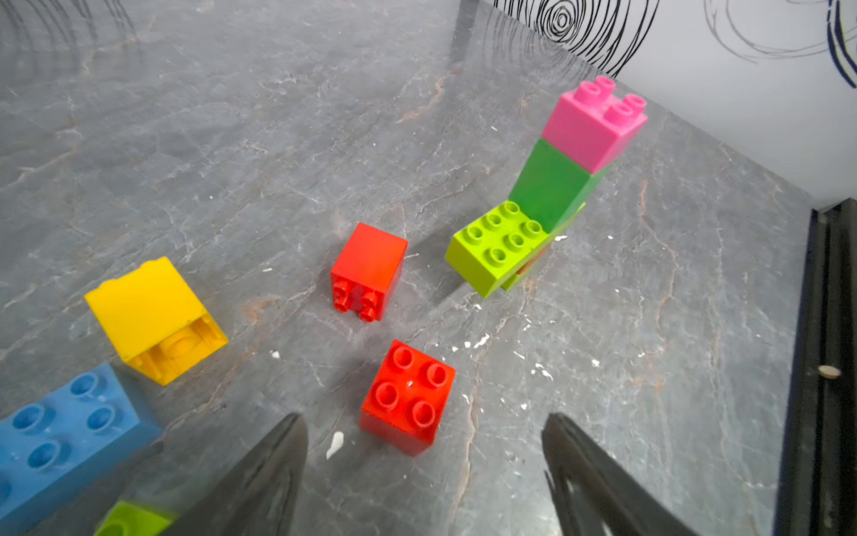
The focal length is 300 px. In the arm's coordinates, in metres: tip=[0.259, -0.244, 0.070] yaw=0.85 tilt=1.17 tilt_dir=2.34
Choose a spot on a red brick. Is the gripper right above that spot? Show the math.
Red brick: pixel (407, 396)
Spot straight below the gripper: (399, 472)
Error right in the picture ~ -0.002 m
Error up in the picture ~ 0.021 m
Picture right, in the arm's axes = (cos(yaw), sin(yaw)) = (cos(0.85), sin(0.85)) = (0.660, 0.751)
Picture up, in the arm's axes = (-sin(yaw), cos(yaw)) = (-0.751, 0.660)
Move = error right * picture right + error up * picture up = -0.002 * (0.660, 0.751) + 0.021 * (-0.751, 0.660) = (-0.017, 0.012) m
Target = tip + move = (0.259, -0.244) + (-0.017, 0.012) = (0.242, -0.232) m
Length of the move = sqrt((-0.017)**2 + 0.012**2) = 0.021 m
Lined up (within 0.02 m)? 0.021 >= 0.02, so no
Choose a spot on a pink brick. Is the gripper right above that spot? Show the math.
Pink brick: pixel (596, 123)
Spot straight below the gripper: (399, 472)
Error right in the picture ~ 0.063 m
Error up in the picture ~ 0.106 m
Picture right, in the arm's axes = (cos(yaw), sin(yaw)) = (cos(0.85), sin(0.85)) = (0.660, 0.751)
Picture up, in the arm's axes = (-sin(yaw), cos(yaw)) = (-0.751, 0.660)
Move = error right * picture right + error up * picture up = 0.063 * (0.660, 0.751) + 0.106 * (-0.751, 0.660) = (-0.038, 0.117) m
Target = tip + move = (0.259, -0.244) + (-0.038, 0.117) = (0.221, -0.127) m
Length of the move = sqrt((-0.038)**2 + 0.117**2) = 0.123 m
Lined up (within 0.02 m)? 0.123 >= 0.02, so no
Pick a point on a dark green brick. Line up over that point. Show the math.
Dark green brick: pixel (552, 186)
Spot straight below the gripper: (399, 472)
Error right in the picture ~ 0.062 m
Error up in the picture ~ 0.107 m
Picture right, in the arm's axes = (cos(yaw), sin(yaw)) = (cos(0.85), sin(0.85)) = (0.660, 0.751)
Picture up, in the arm's axes = (-sin(yaw), cos(yaw)) = (-0.751, 0.660)
Move = error right * picture right + error up * picture up = 0.062 * (0.660, 0.751) + 0.107 * (-0.751, 0.660) = (-0.039, 0.117) m
Target = tip + move = (0.259, -0.244) + (-0.039, 0.117) = (0.220, -0.127) m
Length of the move = sqrt((-0.039)**2 + 0.117**2) = 0.123 m
Lined up before moving (within 0.02 m)? 0.123 >= 0.02, so no
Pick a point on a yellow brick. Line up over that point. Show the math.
Yellow brick: pixel (155, 320)
Spot straight below the gripper: (399, 472)
Error right in the picture ~ -0.112 m
Error up in the picture ~ 0.044 m
Picture right, in the arm's axes = (cos(yaw), sin(yaw)) = (cos(0.85), sin(0.85)) = (0.660, 0.751)
Picture up, in the arm's axes = (-sin(yaw), cos(yaw)) = (-0.751, 0.660)
Move = error right * picture right + error up * picture up = -0.112 * (0.660, 0.751) + 0.044 * (-0.751, 0.660) = (-0.107, -0.055) m
Target = tip + move = (0.259, -0.244) + (-0.107, -0.055) = (0.152, -0.299) m
Length of the move = sqrt((-0.107)**2 + (-0.055)**2) = 0.120 m
Lined up before moving (within 0.02 m)? 0.120 >= 0.02, so no
